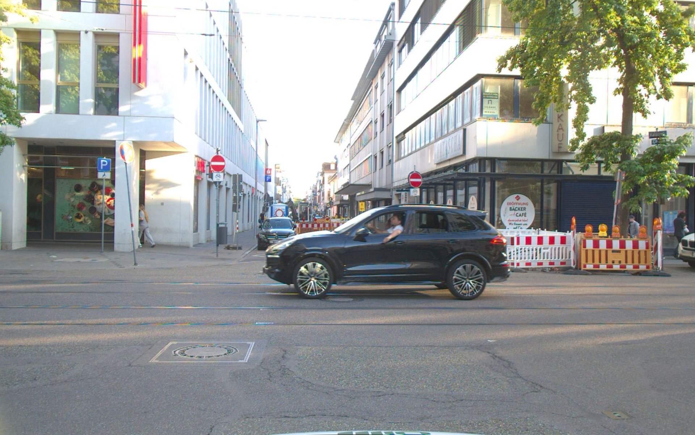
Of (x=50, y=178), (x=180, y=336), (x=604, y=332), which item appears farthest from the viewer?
(x=50, y=178)

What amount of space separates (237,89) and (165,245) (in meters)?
20.9

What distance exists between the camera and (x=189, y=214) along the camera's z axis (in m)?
24.5

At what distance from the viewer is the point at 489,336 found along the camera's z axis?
7.52m

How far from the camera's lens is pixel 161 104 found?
828 inches

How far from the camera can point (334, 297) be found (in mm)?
10716

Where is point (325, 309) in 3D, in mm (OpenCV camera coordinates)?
(-457, 1494, 9662)

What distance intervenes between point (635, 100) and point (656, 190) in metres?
3.12

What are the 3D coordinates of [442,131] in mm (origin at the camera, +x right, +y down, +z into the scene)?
(4435, -3883, 28875)

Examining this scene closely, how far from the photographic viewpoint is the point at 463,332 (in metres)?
7.78

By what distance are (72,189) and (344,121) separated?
5738 centimetres

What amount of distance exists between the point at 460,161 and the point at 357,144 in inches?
1795

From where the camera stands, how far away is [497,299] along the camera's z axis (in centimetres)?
1080

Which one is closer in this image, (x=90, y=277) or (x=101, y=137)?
(x=90, y=277)

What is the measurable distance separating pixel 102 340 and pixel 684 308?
9.27 meters

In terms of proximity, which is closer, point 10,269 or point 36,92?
point 10,269

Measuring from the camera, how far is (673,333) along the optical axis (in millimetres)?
7958

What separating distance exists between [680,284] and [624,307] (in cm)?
487

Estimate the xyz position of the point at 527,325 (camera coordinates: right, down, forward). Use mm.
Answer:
(2497, 1518, 8376)

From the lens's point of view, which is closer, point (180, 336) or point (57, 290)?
point (180, 336)

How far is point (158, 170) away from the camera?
24407mm

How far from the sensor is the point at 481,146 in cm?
2247

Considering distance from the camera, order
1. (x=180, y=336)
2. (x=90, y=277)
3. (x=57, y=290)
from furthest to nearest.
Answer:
(x=90, y=277) > (x=57, y=290) > (x=180, y=336)
